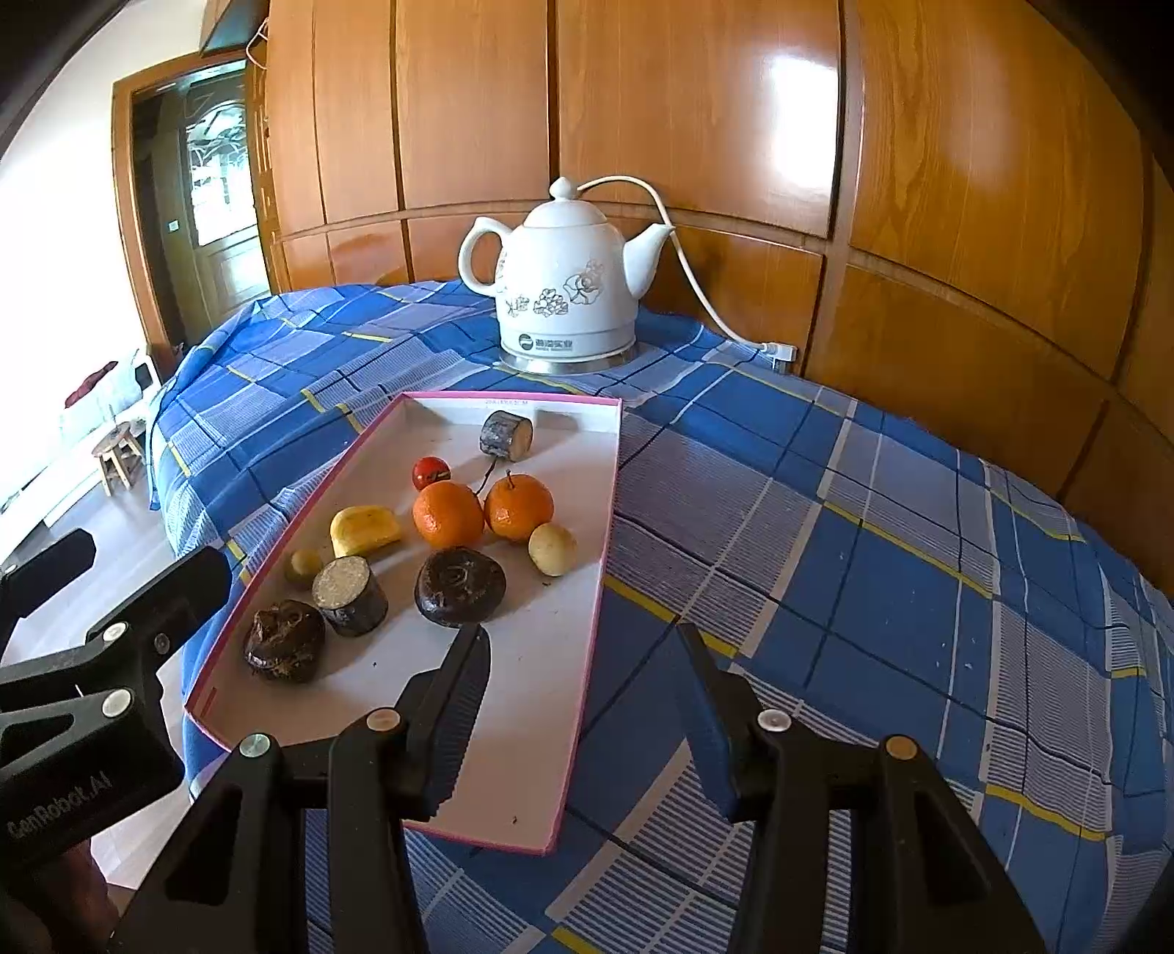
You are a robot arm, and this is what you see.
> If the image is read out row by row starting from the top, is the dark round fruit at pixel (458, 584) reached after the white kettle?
yes
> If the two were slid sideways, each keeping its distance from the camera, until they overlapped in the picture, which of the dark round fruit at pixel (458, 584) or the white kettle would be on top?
the dark round fruit
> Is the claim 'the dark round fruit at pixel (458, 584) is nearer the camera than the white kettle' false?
no
